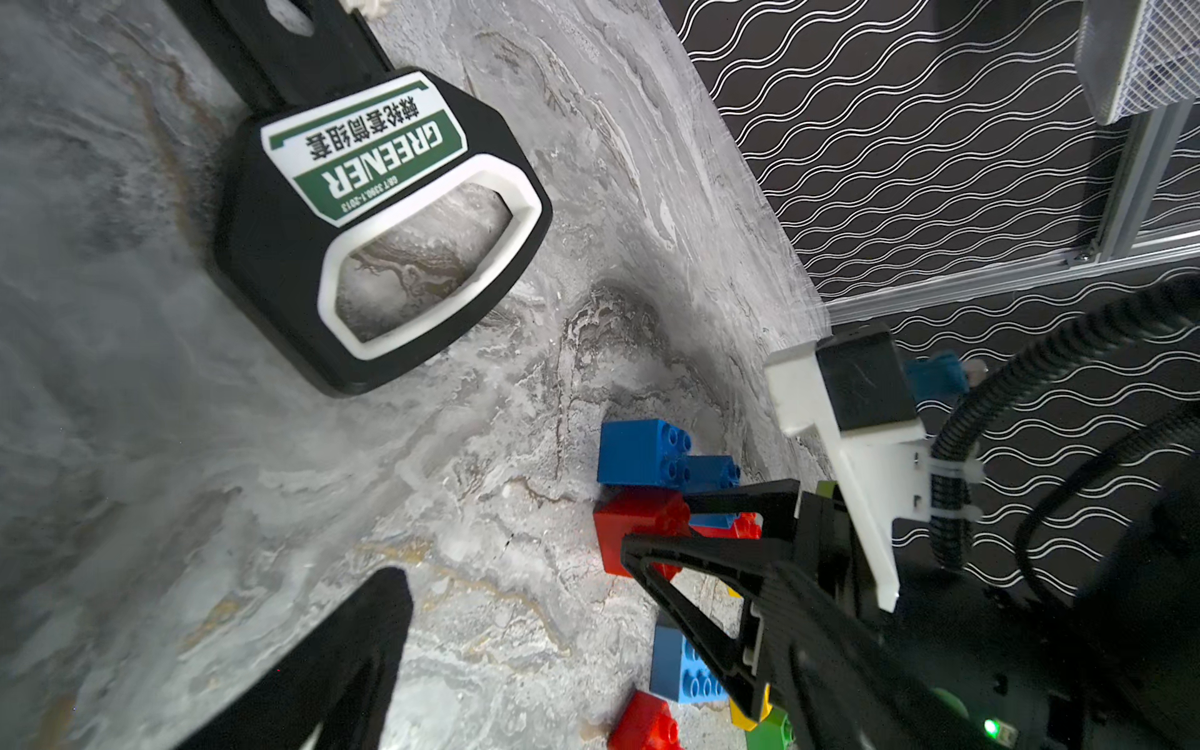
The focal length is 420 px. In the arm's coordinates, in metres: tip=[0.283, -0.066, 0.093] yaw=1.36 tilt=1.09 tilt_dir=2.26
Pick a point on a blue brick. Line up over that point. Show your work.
Blue brick: at (644, 446)
Going straight down, the gripper lands at: (408, 558)
Error right in the picture ~ 0.107 m
Error up in the picture ~ 0.042 m
Picture right, in the arm's axes = (cos(yaw), sin(yaw)) = (cos(1.36), sin(1.36)) = (0.209, 0.978)
Picture up, in the arm's axes = (-sin(yaw), cos(yaw)) = (-0.978, 0.209)
Move = error right * picture right + error up * picture up = 0.107 * (0.209, 0.978) + 0.042 * (-0.978, 0.209) = (-0.019, 0.113) m
Target = tip + move = (0.283, -0.066) + (-0.019, 0.113) = (0.264, 0.047) m
Length of the move = sqrt((-0.019)**2 + 0.113**2) = 0.115 m
Lined up before moving (within 0.02 m)? 0.115 >= 0.02, so no
